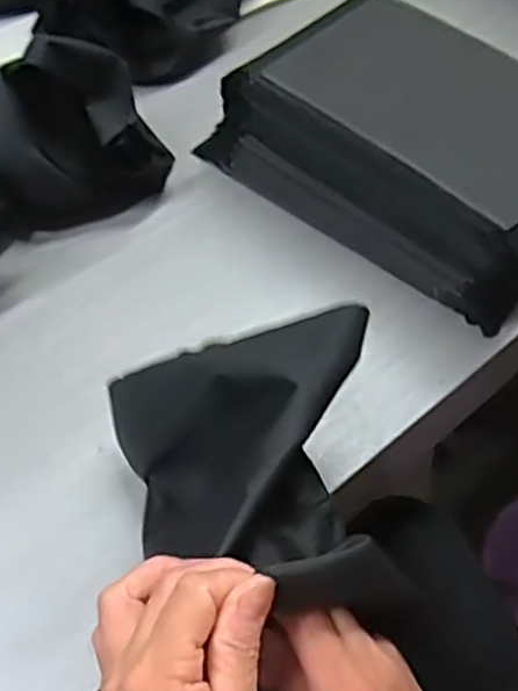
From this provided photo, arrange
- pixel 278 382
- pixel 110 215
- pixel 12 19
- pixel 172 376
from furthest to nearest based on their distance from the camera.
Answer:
1. pixel 12 19
2. pixel 110 215
3. pixel 172 376
4. pixel 278 382

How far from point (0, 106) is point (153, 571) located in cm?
37.5

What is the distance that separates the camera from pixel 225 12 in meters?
0.711

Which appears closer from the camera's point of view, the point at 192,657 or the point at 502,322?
the point at 192,657

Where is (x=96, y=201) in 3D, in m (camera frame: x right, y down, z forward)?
(-0.127, -0.113, 0.597)

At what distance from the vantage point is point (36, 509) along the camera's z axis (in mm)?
478

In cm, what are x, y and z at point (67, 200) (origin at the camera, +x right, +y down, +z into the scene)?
(-14.6, -11.1, 58.2)

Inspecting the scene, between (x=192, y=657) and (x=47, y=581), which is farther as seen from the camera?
(x=47, y=581)

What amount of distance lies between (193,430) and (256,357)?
0.061m

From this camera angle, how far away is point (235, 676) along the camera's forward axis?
0.963 feet

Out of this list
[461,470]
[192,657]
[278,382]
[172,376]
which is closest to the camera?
[192,657]

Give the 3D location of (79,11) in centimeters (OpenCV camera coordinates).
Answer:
(-16.4, -30.6, 70.9)

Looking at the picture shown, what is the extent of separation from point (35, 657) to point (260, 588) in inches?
7.57

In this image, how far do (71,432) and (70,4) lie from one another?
1.398ft

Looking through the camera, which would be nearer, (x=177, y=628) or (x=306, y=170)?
(x=177, y=628)

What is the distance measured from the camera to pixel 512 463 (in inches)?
42.05

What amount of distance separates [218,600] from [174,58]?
526 mm

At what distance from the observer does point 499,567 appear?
1.144m

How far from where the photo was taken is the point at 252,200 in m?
0.620

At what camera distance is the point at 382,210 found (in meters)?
0.560

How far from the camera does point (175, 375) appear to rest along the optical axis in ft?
1.415

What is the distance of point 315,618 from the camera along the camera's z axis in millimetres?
339

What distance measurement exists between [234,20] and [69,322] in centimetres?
34.9
